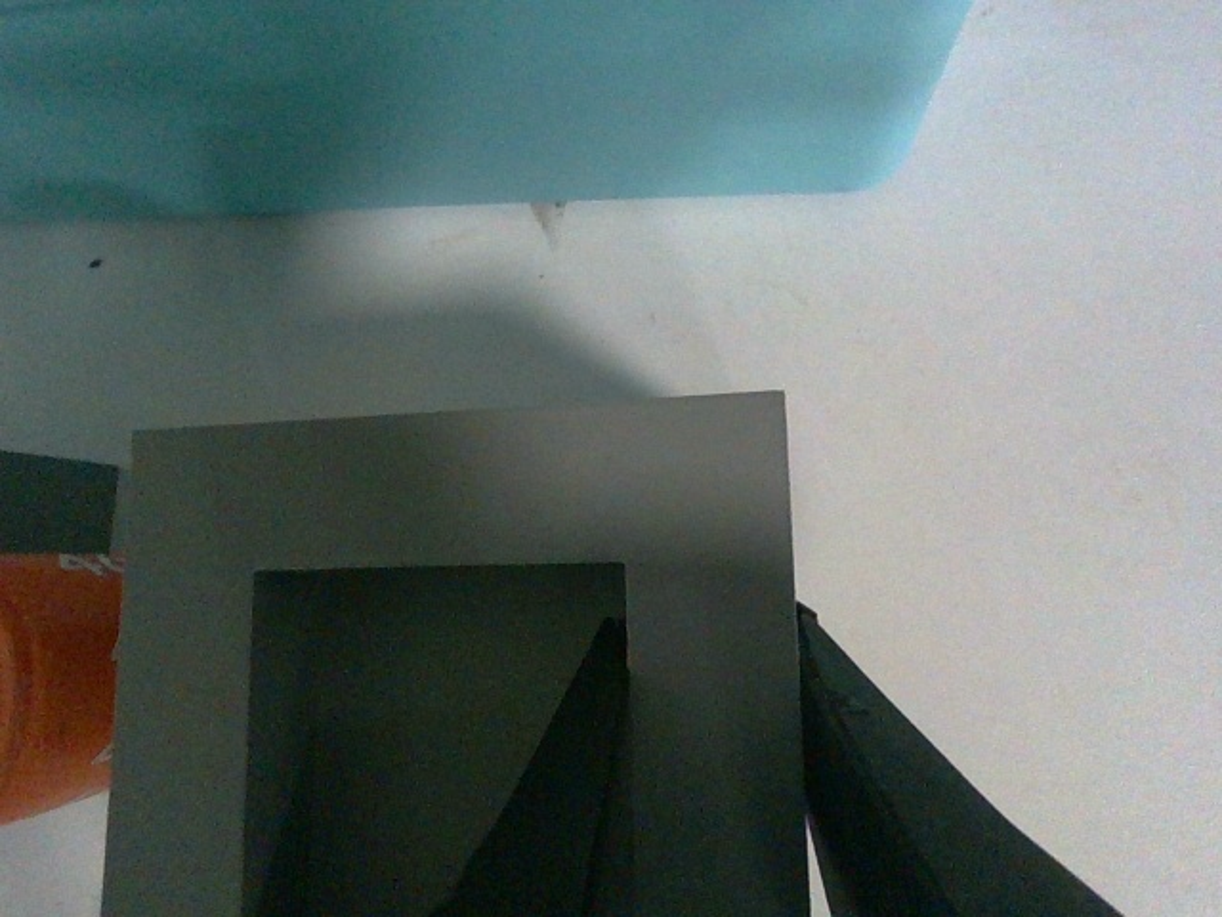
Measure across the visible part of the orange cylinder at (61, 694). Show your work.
Actual size ≈ 4.2 cm
Edge pixels: (61, 554), (61, 805)
Apparent size = 805 - 554 = 251 px
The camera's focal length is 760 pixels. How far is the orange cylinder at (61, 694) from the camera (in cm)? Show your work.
Depth = focal length × actual size / apparent size = 760 × 4.2 / 251 = 12.7 cm
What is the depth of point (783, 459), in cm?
8.8
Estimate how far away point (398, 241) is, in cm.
20.2
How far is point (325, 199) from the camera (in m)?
0.19
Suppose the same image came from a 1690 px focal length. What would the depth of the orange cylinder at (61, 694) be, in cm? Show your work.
Depth = focal length × actual size / apparent size = 1690 × 4.2 / 251 = 28.3 cm
